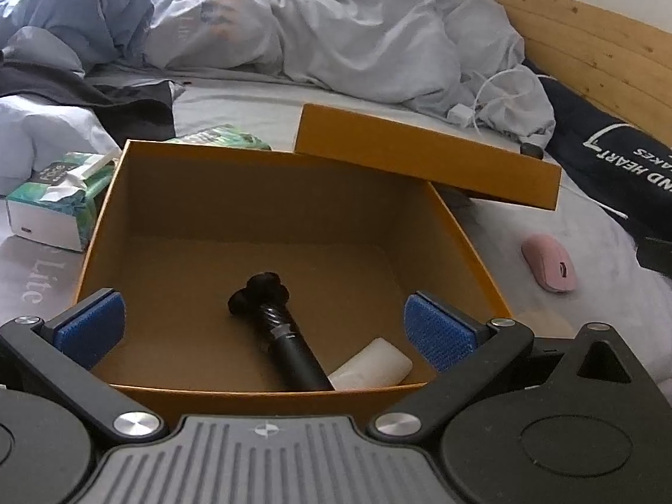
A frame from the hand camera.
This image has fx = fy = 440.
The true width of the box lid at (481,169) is 4.8 cm.
